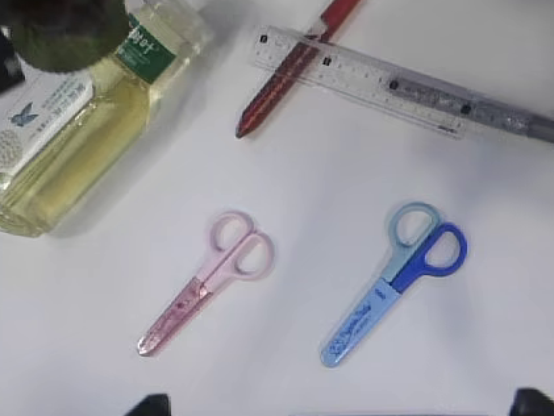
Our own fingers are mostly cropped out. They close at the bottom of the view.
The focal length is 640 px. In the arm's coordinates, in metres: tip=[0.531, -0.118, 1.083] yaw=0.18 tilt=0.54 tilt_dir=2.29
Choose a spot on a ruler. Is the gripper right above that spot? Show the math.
Ruler: pixel (432, 102)
Going straight down, the gripper lands at: (464, 325)
Offset right in the picture ≈ -0.020 m
Offset up in the picture ≈ 0.143 m
Picture right, in the arm's axes = (cos(yaw), sin(yaw)) = (cos(0.18), sin(0.18)) = (0.984, 0.179)
Picture up, in the arm's axes = (-sin(yaw), cos(yaw)) = (-0.179, 0.984)
Move = offset right × picture right + offset up × picture up = -0.020 × (0.984, 0.179) + 0.143 × (-0.179, 0.984) = (-0.045, 0.137) m
New position = tip + move = (0.531, -0.118) + (-0.045, 0.137) = (0.486, 0.019) m
Distance to move = √((-0.045)² + 0.137²) = 0.144 m
Lined up (within 0.02 m)? 0.144 ≥ 0.02, so no
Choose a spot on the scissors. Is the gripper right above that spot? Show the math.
Scissors: pixel (408, 265)
Going straight down, the gripper lands at: (464, 325)
Offset right in the picture ≈ -0.035 m
Offset up in the picture ≈ 0.039 m
Picture right, in the arm's axes = (cos(yaw), sin(yaw)) = (cos(0.18), sin(0.18)) = (0.984, 0.179)
Picture up, in the arm's axes = (-sin(yaw), cos(yaw)) = (-0.179, 0.984)
Move = offset right × picture right + offset up × picture up = -0.035 × (0.984, 0.179) + 0.039 × (-0.179, 0.984) = (-0.041, 0.032) m
New position = tip + move = (0.531, -0.118) + (-0.041, 0.032) = (0.490, -0.086) m
Distance to move = √((-0.041)² + 0.032²) = 0.052 m
Lined up (within 0.02 m)? 0.052 ≥ 0.02, so no
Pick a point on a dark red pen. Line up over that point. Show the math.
Dark red pen: pixel (303, 54)
Going straight down, the gripper lands at: (464, 325)
Offset right in the picture ≈ -0.107 m
Offset up in the picture ≈ 0.183 m
Picture right, in the arm's axes = (cos(yaw), sin(yaw)) = (cos(0.18), sin(0.18)) = (0.984, 0.179)
Picture up, in the arm's axes = (-sin(yaw), cos(yaw)) = (-0.179, 0.984)
Move = offset right × picture right + offset up × picture up = -0.107 × (0.984, 0.179) + 0.183 × (-0.179, 0.984) = (-0.138, 0.161) m
New position = tip + move = (0.531, -0.118) + (-0.138, 0.161) = (0.393, 0.043) m
Distance to move = √((-0.138)² + 0.161²) = 0.212 m
Lined up before the move (within 0.02 m)? 0.212 ≥ 0.02, so no
